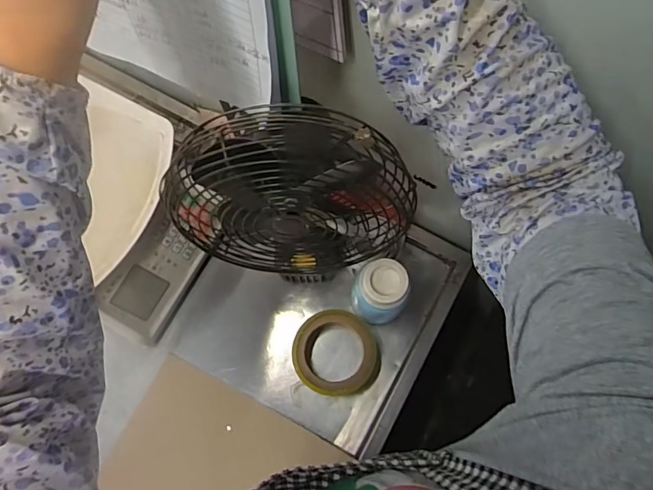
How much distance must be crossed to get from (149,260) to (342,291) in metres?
0.261

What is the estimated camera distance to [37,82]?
0.663 feet

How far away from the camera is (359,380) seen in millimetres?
584

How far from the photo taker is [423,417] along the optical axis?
0.581 meters

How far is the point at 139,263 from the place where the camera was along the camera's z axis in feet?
1.976

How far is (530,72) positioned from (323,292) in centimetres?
44.1

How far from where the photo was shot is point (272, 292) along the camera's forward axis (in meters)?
0.661

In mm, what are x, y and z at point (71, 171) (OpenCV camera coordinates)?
(-127, -36, 230)

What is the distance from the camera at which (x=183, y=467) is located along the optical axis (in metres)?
0.637

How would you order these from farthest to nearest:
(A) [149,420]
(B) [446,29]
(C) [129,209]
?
1. (A) [149,420]
2. (C) [129,209]
3. (B) [446,29]

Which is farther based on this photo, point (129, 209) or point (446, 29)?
point (129, 209)

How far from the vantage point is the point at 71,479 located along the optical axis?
0.230 m

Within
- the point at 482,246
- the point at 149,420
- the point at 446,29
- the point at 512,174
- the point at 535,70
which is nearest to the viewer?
the point at 446,29

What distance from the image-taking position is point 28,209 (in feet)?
0.733

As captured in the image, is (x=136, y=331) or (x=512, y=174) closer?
(x=512, y=174)

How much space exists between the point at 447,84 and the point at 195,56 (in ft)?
0.682

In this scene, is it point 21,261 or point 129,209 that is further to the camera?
point 129,209

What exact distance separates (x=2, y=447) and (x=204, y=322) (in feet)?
1.418

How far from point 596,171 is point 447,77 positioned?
114 millimetres

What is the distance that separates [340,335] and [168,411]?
0.263 metres

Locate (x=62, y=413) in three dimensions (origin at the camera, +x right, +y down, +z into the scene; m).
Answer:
(-0.147, 0.094, 0.257)

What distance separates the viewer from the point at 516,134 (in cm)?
27.5

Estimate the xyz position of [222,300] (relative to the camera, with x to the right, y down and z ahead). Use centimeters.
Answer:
(-14.7, 7.8, 64.8)
